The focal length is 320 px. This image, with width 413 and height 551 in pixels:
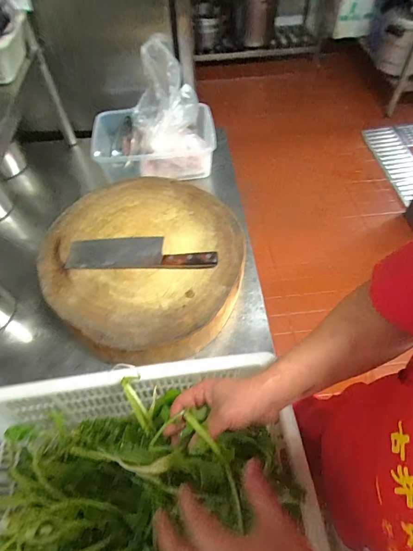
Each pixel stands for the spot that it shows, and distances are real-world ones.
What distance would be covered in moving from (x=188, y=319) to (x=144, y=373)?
154 mm

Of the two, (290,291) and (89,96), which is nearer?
(89,96)

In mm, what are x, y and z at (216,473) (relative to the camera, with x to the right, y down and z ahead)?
(11, 220, 358)

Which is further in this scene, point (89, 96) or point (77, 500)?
point (89, 96)

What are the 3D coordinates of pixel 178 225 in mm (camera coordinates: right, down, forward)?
(-63, -115, 735)

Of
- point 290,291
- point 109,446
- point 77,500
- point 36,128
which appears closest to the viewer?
point 77,500

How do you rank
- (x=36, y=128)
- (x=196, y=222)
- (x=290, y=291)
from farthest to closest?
(x=290, y=291) > (x=36, y=128) > (x=196, y=222)

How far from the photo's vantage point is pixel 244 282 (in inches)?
30.07

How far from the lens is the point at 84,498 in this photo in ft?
1.265

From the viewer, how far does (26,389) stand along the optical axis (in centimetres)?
47.4

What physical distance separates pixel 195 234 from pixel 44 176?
735 mm

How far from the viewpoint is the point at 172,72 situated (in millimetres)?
922

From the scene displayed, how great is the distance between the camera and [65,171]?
1160mm

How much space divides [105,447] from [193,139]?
773 mm

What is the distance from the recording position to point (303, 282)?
66.44 inches

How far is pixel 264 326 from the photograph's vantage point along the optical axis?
0.701m

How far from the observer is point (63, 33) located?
1.452 metres

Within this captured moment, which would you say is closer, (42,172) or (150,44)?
(150,44)

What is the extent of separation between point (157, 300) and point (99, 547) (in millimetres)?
374

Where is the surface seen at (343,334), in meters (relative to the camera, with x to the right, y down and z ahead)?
(0.168, 0.073, 0.395)

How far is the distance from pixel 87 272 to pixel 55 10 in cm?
140.5

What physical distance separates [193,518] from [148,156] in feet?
2.756

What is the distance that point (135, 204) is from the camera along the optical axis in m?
0.775
